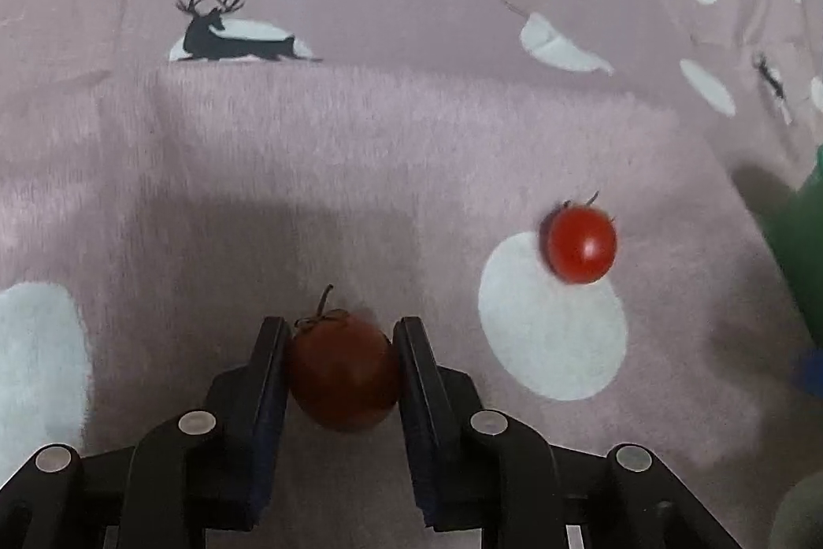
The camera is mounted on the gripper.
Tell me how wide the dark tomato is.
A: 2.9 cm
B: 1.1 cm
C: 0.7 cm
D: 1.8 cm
A
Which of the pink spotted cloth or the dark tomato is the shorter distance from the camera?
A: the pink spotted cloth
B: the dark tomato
B
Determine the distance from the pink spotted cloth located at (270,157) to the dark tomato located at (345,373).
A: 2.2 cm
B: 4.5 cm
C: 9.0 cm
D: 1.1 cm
C
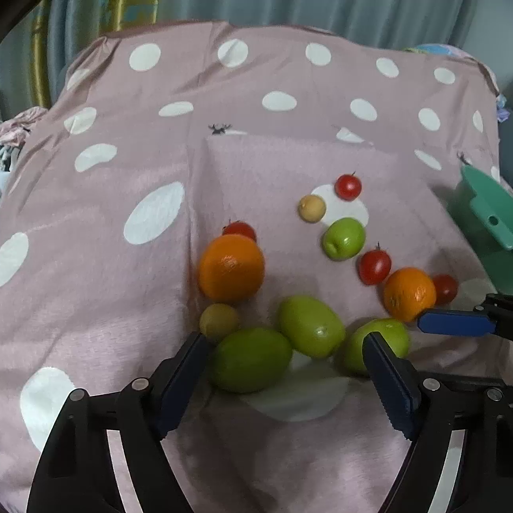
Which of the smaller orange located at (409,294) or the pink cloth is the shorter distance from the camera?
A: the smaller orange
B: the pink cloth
B
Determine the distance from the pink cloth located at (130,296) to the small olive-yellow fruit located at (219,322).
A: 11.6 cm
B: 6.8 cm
B
